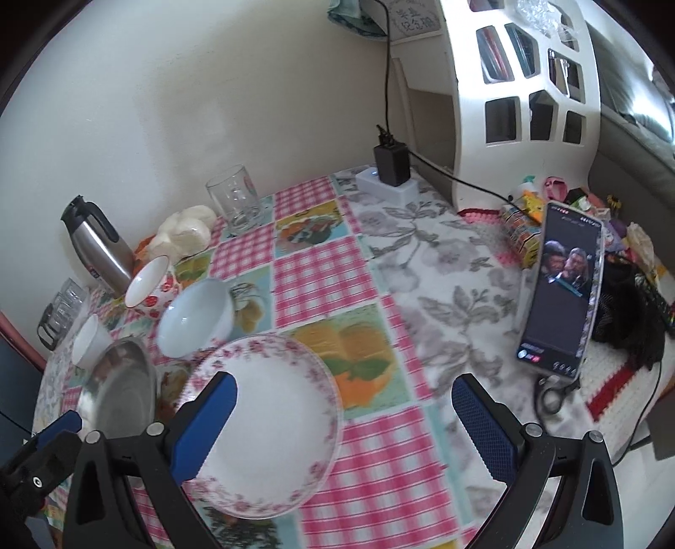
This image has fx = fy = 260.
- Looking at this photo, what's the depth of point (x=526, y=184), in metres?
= 0.302
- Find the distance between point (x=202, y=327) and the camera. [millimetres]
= 296
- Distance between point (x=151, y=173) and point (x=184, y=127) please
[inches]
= 5.8
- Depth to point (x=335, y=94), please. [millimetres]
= 444
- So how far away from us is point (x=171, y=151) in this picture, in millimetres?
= 444
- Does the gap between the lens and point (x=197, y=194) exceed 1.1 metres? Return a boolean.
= False
